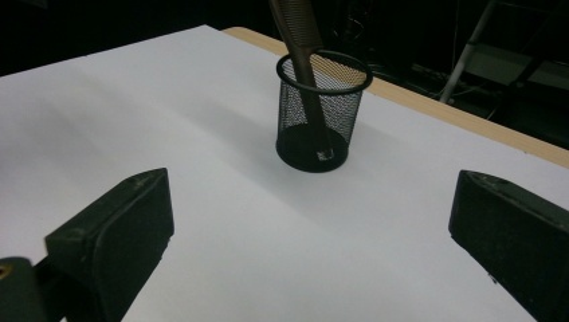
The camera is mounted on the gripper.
From where the picture was taken, the cup near column 322, row 112 is about twenty-six centimetres away.
The Euclidean distance from pixel column 255, row 110 to the cup near column 322, row 112 measures fifteen centimetres.
Out of pixel column 324, row 252 and pixel column 486, row 22, closest to the camera is pixel column 324, row 252.
Pixel column 212, row 34 is at a depth of fifty-eight centimetres.
The estimated depth of pixel column 525, row 54 from the camera is one hundred thirty-one centimetres.
The scene depth at pixel column 326, row 189 is twenty-nine centimetres.
Pixel column 324, row 252 lies at a distance from pixel column 525, row 54 of about one hundred sixty centimetres.
The Euclidean distance from pixel column 486, row 22 to pixel column 346, row 270 measures one hundred fifty-four centimetres.
